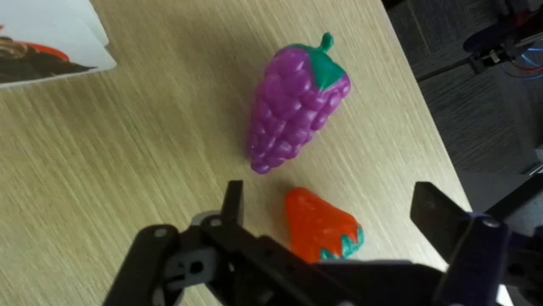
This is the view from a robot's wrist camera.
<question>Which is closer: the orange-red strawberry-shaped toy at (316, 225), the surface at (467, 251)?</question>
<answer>the surface at (467, 251)</answer>
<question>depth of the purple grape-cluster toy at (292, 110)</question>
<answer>approx. 166 mm</answer>
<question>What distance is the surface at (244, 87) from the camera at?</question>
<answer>approx. 196 mm</answer>
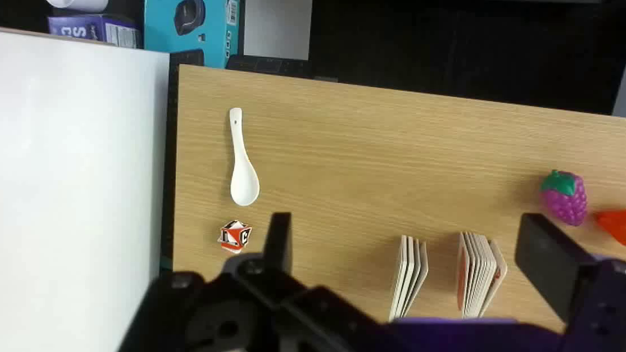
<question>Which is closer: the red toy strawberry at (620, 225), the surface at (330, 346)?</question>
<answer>the surface at (330, 346)</answer>
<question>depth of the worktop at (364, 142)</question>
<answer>approx. 569 mm</answer>
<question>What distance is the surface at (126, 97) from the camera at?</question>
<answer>approx. 582 mm</answer>
